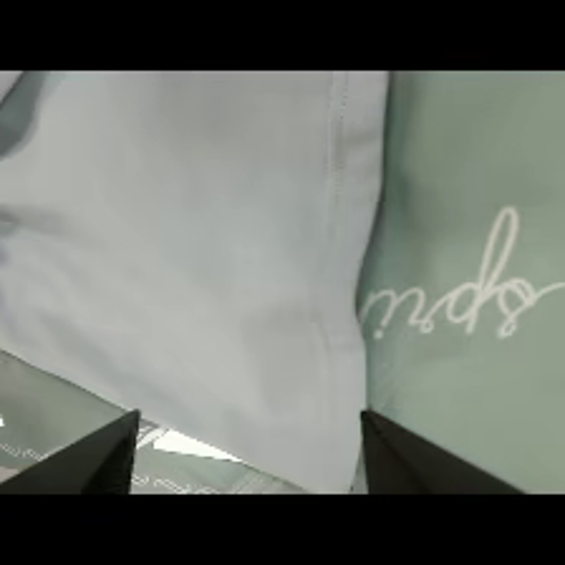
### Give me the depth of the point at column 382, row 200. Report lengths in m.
~0.214 meters

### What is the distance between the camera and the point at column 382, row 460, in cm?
~17.4 centimeters

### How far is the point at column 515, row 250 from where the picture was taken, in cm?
~19.2 centimeters

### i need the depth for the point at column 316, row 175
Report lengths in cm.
~22.6 centimeters

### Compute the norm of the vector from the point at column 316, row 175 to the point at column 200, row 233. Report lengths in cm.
~6.8 centimeters

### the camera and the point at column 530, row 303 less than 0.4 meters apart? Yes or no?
Yes

